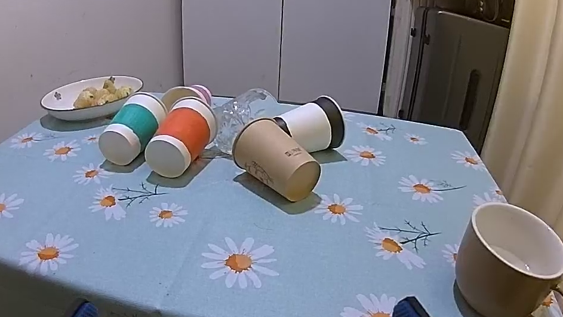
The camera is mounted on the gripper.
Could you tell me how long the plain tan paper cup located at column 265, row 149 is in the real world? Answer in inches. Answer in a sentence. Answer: Measured along its longest side, the plain tan paper cup located at column 265, row 149 is about 4.1 inches.
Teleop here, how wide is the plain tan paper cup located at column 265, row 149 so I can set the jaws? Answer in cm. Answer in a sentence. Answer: The physical width of the plain tan paper cup located at column 265, row 149 comes out to 5.8 centimeters.
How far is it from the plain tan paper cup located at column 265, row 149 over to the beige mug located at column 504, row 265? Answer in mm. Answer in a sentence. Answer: The actual distance between the plain tan paper cup located at column 265, row 149 and the beige mug located at column 504, row 265 is close to 264 millimeters.
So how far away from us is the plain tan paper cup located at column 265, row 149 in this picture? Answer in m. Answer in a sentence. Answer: The z-distance from the camera to the plain tan paper cup located at column 265, row 149 is 0.392 meters.
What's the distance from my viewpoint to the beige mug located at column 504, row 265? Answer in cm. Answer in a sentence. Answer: The camera is separated from the beige mug located at column 504, row 265 by 21.5 centimeters.
